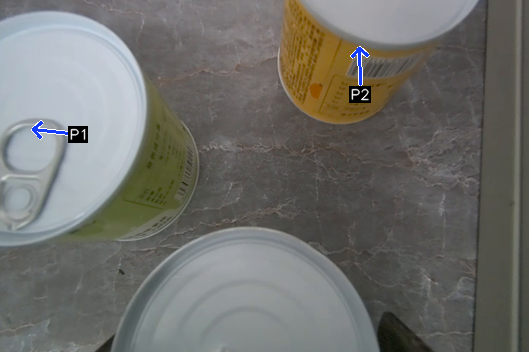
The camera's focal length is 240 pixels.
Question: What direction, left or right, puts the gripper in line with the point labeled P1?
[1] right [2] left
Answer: [2] left

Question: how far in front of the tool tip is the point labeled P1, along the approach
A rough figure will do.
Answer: 2 cm

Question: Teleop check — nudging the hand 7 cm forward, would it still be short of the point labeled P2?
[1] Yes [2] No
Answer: [2] No

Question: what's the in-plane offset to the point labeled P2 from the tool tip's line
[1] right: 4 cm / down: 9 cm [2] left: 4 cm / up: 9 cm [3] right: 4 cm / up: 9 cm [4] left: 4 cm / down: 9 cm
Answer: [3] right: 4 cm / up: 9 cm

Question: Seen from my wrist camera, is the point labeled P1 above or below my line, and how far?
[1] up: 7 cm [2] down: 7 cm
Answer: [1] up: 7 cm

